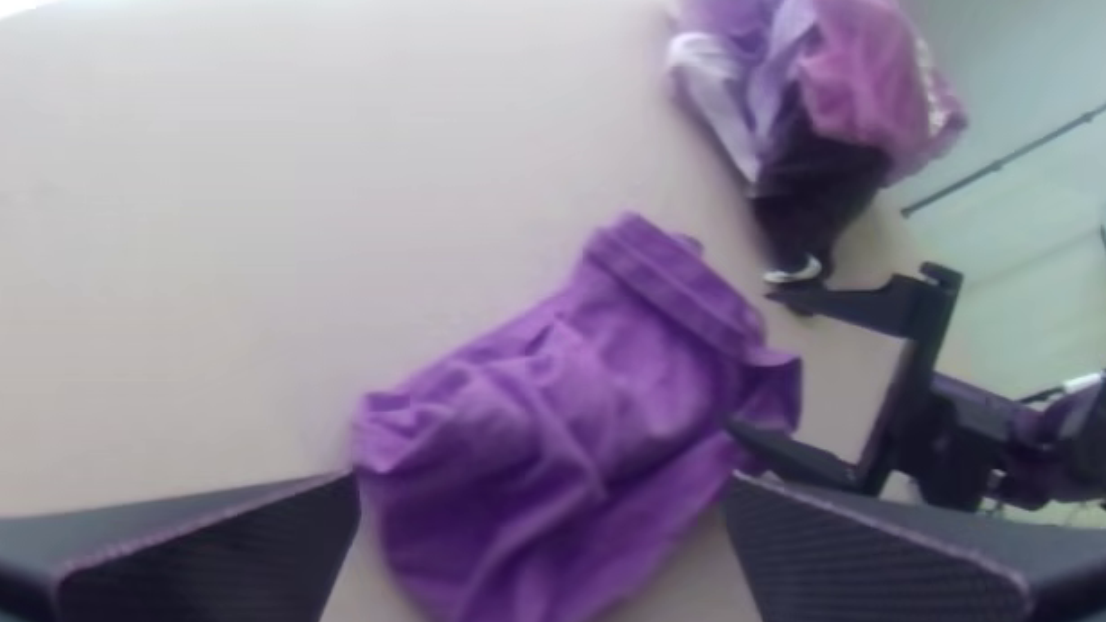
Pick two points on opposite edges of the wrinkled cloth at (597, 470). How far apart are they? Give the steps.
Physical size ≈ 15.8 cm
Edge pixels: (494, 331), (663, 559)
Size in the image = √((663 - 494)² + (559 - 331)²) = 284 px
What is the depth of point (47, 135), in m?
0.250
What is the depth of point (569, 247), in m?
0.409
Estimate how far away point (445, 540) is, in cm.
29.1
